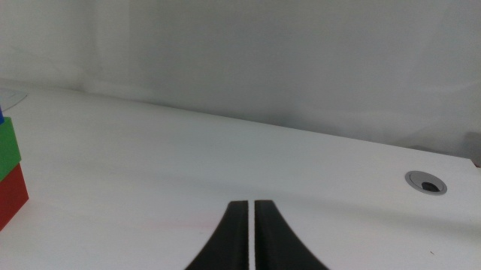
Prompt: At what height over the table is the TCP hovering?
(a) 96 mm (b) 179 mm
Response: (b) 179 mm

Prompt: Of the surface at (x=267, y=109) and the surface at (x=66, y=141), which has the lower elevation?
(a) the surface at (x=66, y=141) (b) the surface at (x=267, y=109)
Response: (a) the surface at (x=66, y=141)

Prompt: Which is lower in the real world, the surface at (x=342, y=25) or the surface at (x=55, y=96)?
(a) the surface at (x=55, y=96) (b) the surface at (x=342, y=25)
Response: (a) the surface at (x=55, y=96)

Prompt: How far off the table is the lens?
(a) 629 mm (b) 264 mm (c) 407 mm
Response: (b) 264 mm

